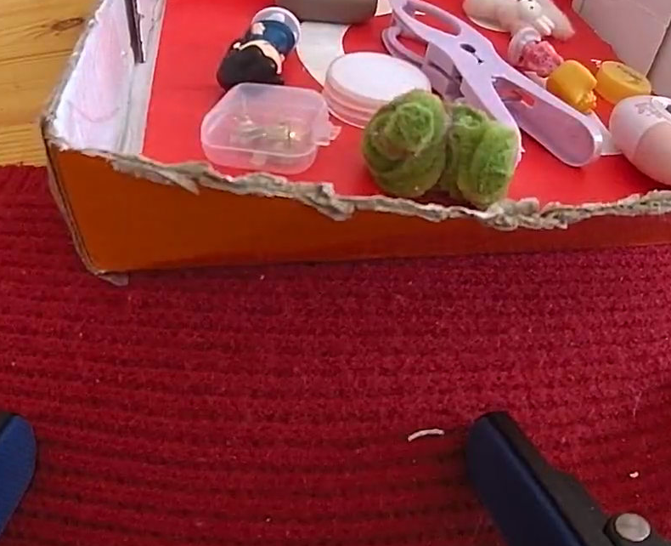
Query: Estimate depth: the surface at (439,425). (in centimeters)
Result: 11.6 centimetres or so.
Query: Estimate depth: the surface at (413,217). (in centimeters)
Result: 9.9 centimetres or so.
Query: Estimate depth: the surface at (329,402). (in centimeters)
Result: 11.7 centimetres or so.
